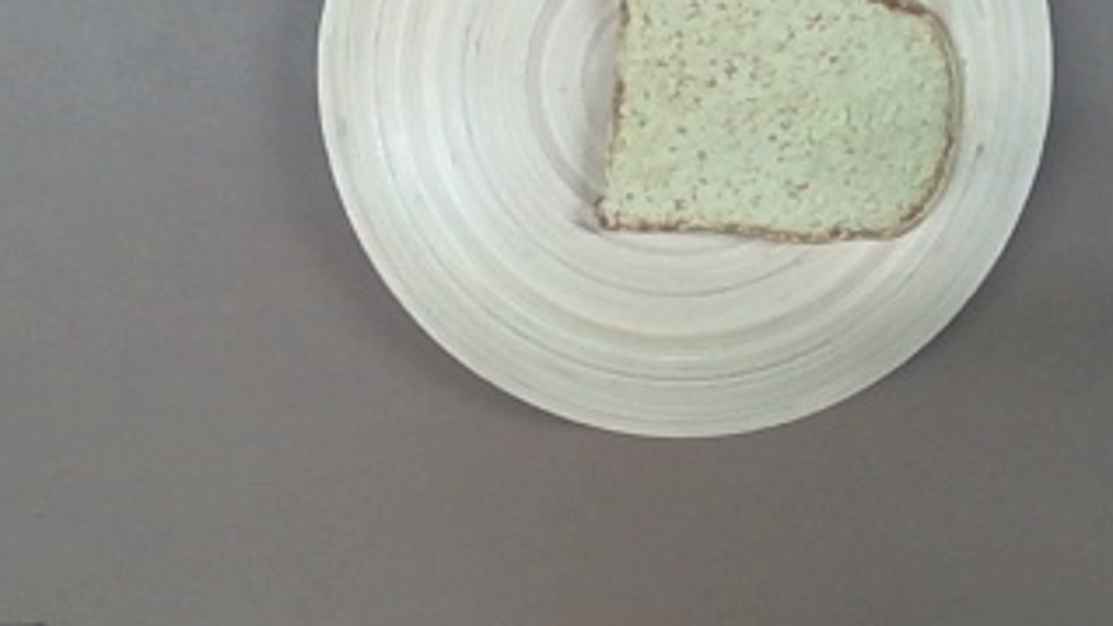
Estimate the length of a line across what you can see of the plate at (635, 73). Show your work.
True size: about 30.0 cm
Opposite edges: (320, 73), (1048, 73)
Size in pixels = 1048 - 320 = 728 px
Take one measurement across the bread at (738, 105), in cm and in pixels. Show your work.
True size: about 14.1 cm
Opposite edges: (617, 91), (957, 131)
Size in pixels = sqrt((957 - 617)^2 + (131 - 91)^2) = 342 px
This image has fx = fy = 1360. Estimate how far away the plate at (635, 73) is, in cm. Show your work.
Depth = focal length * true size / size in pixels = 1360 * 30.0 / 728 = 56.0 cm
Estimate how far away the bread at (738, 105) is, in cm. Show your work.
Depth = focal length * true size / size in pixels = 1360 * 14.1 / 342 = 56.1 cm
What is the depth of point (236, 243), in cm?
61.9
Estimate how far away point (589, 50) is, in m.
0.592
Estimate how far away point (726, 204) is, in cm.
57.4
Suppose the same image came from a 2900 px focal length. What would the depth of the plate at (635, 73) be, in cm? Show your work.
Depth = focal length * true size / size in pixels = 2900 * 30.0 / 728 = 119.5 cm
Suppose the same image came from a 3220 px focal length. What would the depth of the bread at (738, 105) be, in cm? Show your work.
Depth = focal length * true size / size in pixels = 3220 * 14.1 / 342 = 132.8 cm
